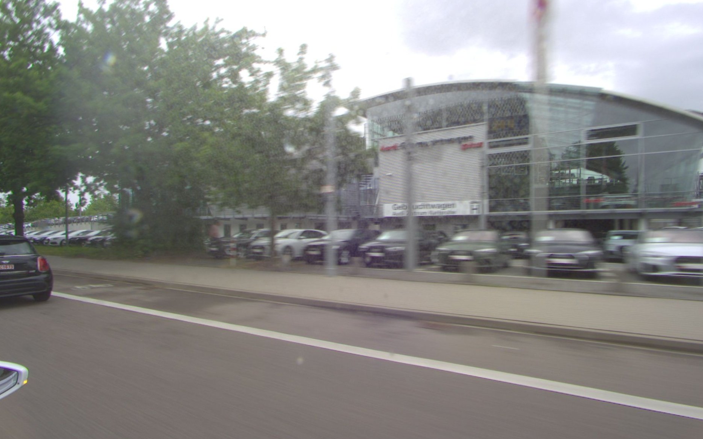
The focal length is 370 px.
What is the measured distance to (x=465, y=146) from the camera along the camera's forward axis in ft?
90.2

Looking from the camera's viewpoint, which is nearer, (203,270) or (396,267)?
(203,270)

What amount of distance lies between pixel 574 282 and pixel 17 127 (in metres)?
20.8

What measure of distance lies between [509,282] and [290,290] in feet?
17.5

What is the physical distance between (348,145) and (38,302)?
9700mm

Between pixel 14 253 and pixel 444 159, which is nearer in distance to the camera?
pixel 14 253

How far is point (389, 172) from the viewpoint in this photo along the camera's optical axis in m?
30.8

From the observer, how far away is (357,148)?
14.2m

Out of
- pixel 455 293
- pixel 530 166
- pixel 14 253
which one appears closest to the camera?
pixel 455 293

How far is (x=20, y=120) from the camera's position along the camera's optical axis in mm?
14232

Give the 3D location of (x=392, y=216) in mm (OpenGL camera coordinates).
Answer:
(3259, 260, -29383)

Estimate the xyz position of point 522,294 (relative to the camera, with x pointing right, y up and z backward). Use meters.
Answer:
(3.39, -1.44, -7.30)

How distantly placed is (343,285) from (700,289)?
7.92m

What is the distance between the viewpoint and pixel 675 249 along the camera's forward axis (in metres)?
9.00

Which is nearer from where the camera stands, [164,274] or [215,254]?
[164,274]

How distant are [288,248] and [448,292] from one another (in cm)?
942

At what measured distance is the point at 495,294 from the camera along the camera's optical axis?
7412 millimetres

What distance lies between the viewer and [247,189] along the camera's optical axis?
12519mm

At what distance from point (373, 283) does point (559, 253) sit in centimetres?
520

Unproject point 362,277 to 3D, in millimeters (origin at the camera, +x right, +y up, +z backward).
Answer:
(283, -1487, -9813)

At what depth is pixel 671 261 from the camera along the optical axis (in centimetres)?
877

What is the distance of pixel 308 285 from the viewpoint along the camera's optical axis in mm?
8904

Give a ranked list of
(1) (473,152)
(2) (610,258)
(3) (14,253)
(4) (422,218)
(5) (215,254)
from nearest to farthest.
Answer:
(3) (14,253), (5) (215,254), (2) (610,258), (1) (473,152), (4) (422,218)
